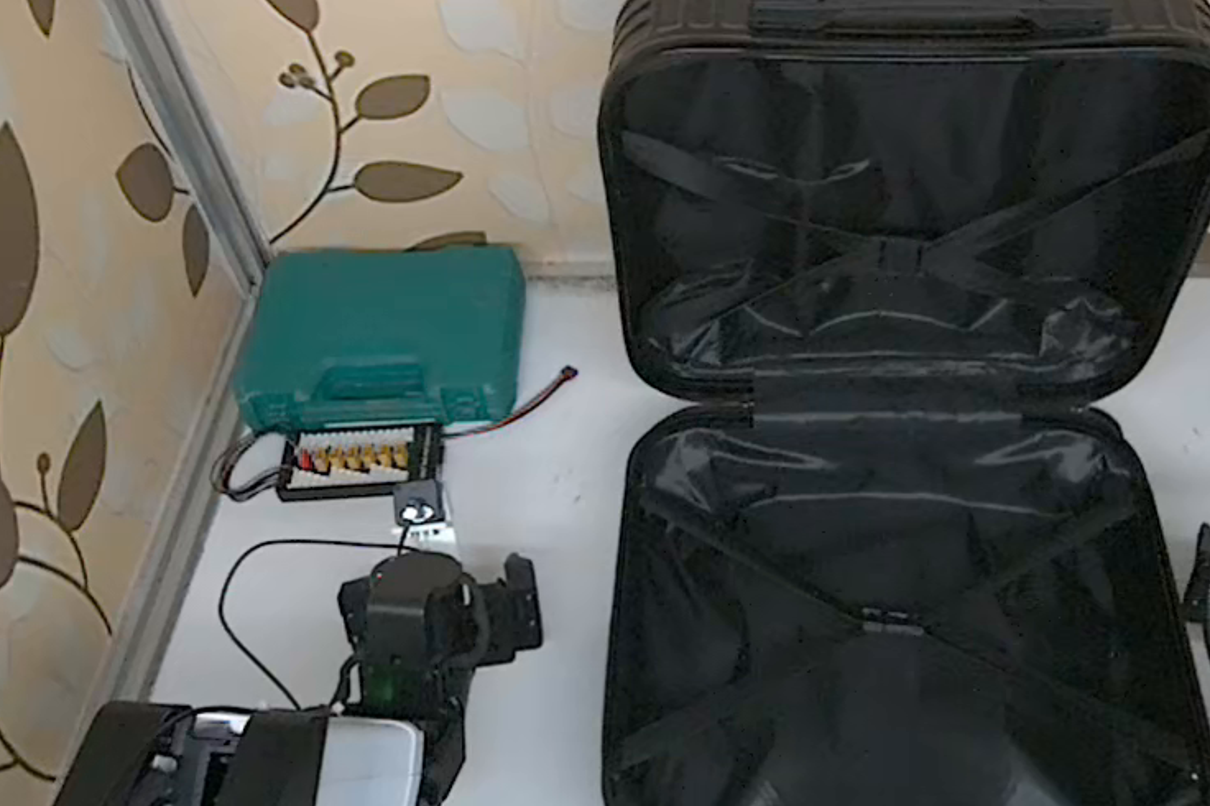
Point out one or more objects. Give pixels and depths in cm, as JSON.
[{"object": "green plastic tool case", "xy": [336, 338], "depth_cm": 113.3}]
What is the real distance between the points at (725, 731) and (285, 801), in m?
0.472
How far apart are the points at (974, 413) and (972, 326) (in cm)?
8.6
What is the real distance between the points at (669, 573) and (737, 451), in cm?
11.5
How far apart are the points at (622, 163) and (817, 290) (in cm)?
26.5
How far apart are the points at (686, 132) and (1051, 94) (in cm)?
26.7
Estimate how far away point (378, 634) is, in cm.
73.7
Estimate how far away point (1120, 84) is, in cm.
86.1
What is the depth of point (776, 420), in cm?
100.6
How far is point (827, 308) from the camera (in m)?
1.038
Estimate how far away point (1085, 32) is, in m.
0.746
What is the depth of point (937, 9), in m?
0.738
